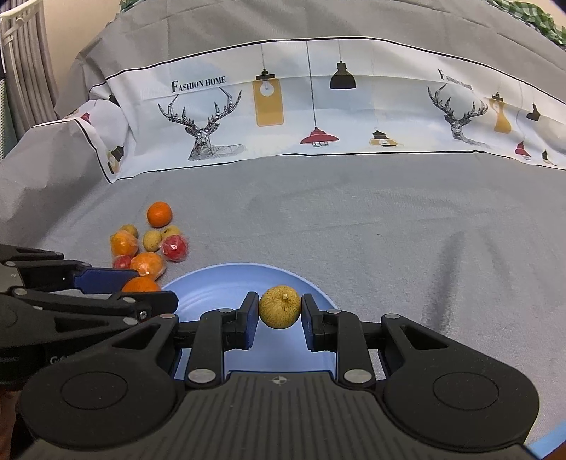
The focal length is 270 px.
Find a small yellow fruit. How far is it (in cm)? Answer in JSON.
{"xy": [280, 307], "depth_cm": 13.1}
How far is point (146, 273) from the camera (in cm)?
26.3
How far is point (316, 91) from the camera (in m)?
0.511
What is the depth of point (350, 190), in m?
0.378
